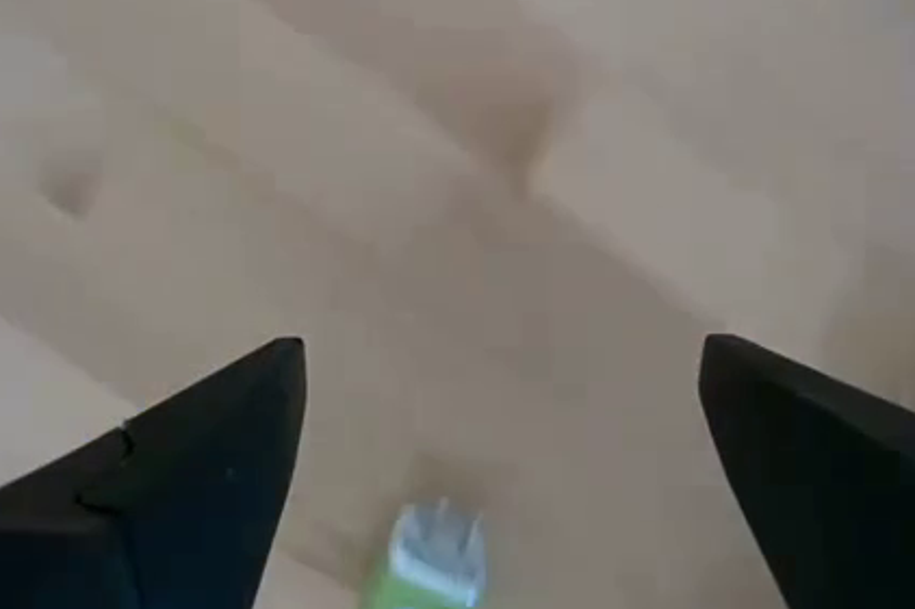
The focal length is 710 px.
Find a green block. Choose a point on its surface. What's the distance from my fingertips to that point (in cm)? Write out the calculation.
Where the fingertips would meet: at (514, 367), depth ≈ 10.9 cm
Green block: at (423, 573), depth ≈ 22.3 cm
Forward = object depth − fingertip depth = 22.3 − 10.9 = 11.4 cm
Right of the fingertips ≈ -1.8 cm
Down from the fingertips ≈ 8.5 cm
Straight-line distance = √(forward² + right² + down²) = √(11.4² + (-1.8)² + 8.5²) = 14.3 cm
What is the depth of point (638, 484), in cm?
24.4
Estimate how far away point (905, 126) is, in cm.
21.8
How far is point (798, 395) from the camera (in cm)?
8.2
